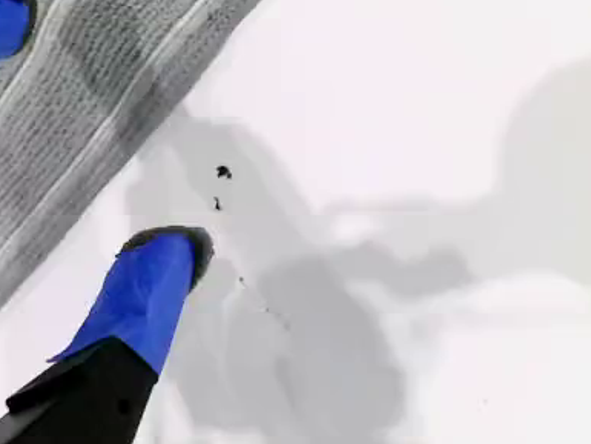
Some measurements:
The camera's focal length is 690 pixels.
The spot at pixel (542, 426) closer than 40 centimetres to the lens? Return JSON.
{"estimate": true}
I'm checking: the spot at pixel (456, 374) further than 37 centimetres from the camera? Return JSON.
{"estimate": false}
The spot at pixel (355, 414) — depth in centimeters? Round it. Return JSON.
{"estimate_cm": 17}
